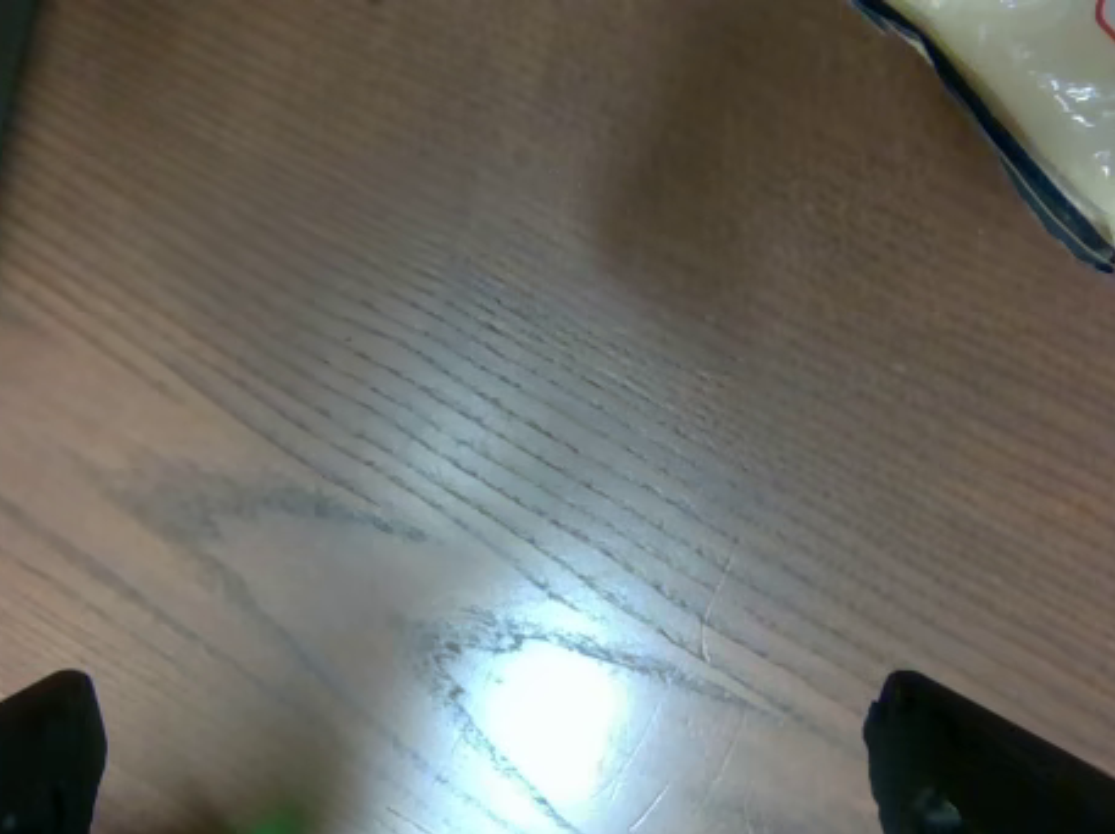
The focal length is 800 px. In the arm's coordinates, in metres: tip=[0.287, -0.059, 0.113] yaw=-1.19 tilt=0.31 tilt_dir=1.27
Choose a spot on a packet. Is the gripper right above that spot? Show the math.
Packet: pixel (1101, 84)
Going straight down, the gripper lands at: (585, 447)
Gap right in the image ≈ 0.088 m
Gap up in the image ≈ 0.082 m
Image right, in the arm's axes = (cos(yaw), sin(yaw)) = (cos(-1.19), sin(-1.19)) = (0.372, -0.928)
Image up, in the arm's axes = (-sin(yaw), cos(yaw)) = (0.928, 0.372)
Move = gap right × image right + gap up × image up = 0.088 × (0.372, -0.928) + 0.082 × (0.928, 0.372) = (0.109, -0.051) m
Target = tip + move = (0.287, -0.059) + (0.109, -0.051) = (0.396, -0.110) m
Distance to move = √(0.109² + (-0.051)²) = 0.120 m
Lined up (within 0.02 m)? 0.120 ≥ 0.02, so no
